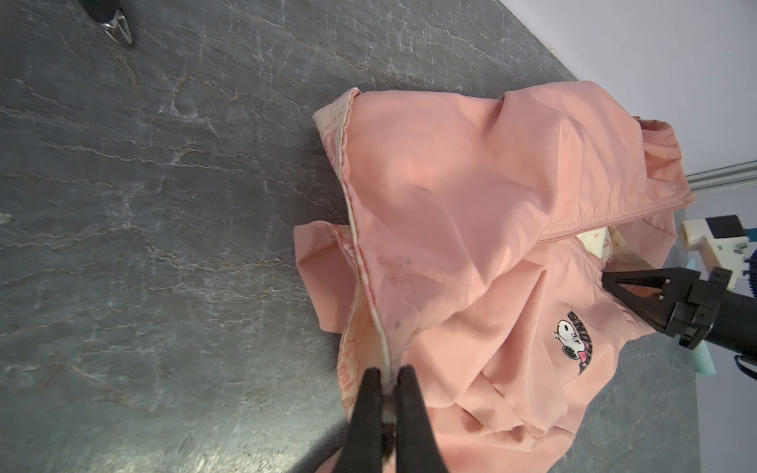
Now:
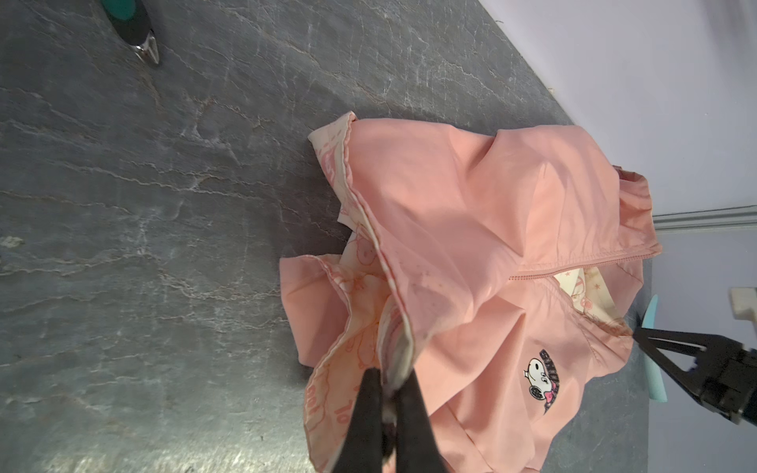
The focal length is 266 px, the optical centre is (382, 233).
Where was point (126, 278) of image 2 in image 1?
[114, 251]
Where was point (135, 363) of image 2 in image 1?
[128, 333]
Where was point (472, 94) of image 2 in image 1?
[462, 57]
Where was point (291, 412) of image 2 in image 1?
[289, 383]
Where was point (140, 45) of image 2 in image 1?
[108, 22]
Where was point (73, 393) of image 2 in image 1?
[69, 361]
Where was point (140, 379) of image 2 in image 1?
[134, 348]
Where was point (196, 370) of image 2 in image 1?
[189, 340]
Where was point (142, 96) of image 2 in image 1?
[119, 76]
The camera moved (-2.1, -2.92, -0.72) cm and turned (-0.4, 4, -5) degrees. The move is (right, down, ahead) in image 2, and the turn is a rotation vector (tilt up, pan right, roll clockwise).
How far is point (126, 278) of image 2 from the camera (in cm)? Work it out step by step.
In image 1: (114, 251)
Lens distortion: small
With the camera's turn undone = (114, 251) rotated by (0.4, -4, 5) degrees = (73, 224)
Parallax in y = 224 - 278 = -54 px
Pixels from centre = 224 - 233 = -9 px
Depth = (focal length * move down - pixels from centre * move ahead) / parallax = (266 * (-2.92) - (-9) * (-0.72)) / (-54) = (-776.72 - 6.48) / (-54) = -783.2 / (-54) = 14.5 cm
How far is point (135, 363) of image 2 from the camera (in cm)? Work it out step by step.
In image 1: (128, 333)
Lens distortion: small, but non-square pixels can throw off triangulation
Estimated depth: about 14.8 cm
